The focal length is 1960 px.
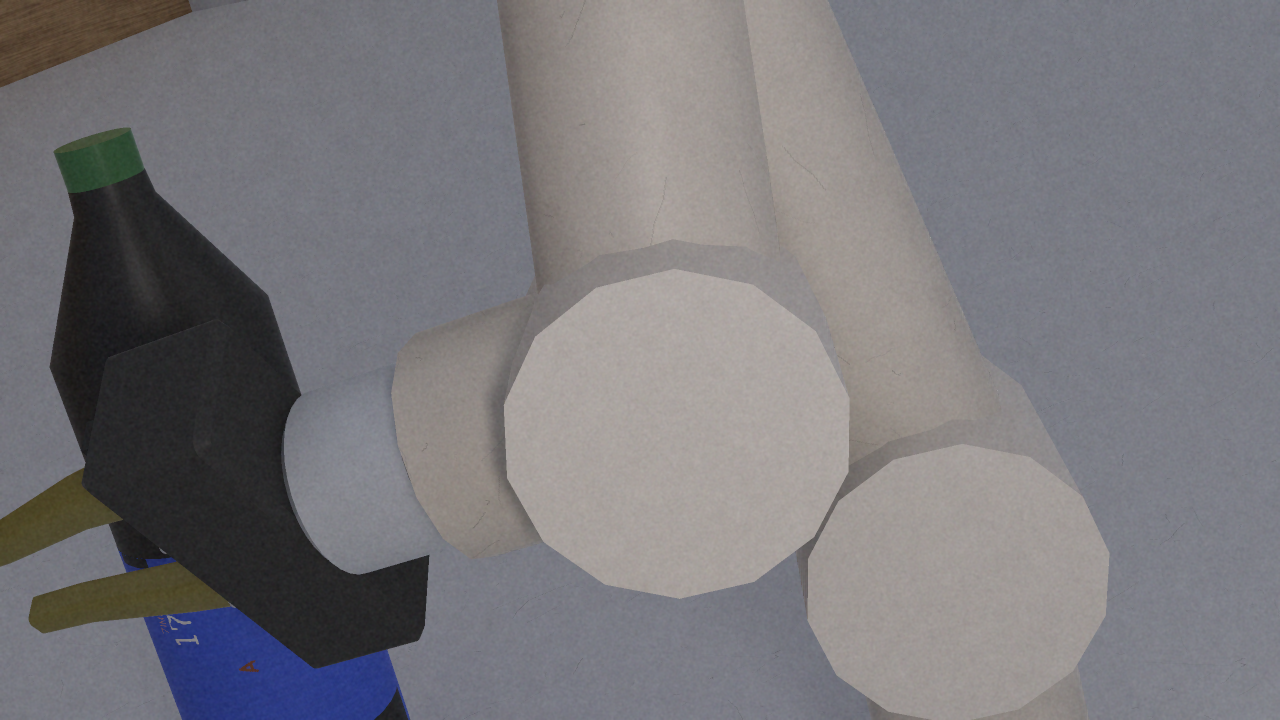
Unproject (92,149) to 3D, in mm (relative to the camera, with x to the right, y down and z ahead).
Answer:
(-204, -78, 731)

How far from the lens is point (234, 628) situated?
0.761 meters

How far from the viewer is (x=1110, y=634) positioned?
82.7 cm

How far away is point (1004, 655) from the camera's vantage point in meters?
0.575

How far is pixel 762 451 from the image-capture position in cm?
49.6

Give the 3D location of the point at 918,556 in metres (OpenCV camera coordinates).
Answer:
(0.080, 0.057, 0.565)

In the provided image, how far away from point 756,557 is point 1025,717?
0.142m

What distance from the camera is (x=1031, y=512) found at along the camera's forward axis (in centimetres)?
56.0

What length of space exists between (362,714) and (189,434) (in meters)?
0.291

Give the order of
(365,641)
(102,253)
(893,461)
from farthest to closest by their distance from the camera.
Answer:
1. (102,253)
2. (365,641)
3. (893,461)

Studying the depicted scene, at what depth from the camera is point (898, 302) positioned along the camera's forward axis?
0.561m

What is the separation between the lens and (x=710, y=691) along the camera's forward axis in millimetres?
871

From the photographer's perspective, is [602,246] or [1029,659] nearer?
[602,246]

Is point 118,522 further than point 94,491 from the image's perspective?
Yes

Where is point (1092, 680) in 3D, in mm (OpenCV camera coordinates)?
(184, 130, 796)

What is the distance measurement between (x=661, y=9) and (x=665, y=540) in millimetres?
137

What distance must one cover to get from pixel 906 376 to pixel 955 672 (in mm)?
90

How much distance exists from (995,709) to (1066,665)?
0.025 metres

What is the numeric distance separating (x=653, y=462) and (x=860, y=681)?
123 millimetres

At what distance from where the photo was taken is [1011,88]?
5.909 feet

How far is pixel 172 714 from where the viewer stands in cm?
99.5

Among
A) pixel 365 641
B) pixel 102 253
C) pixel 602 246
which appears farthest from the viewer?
pixel 102 253
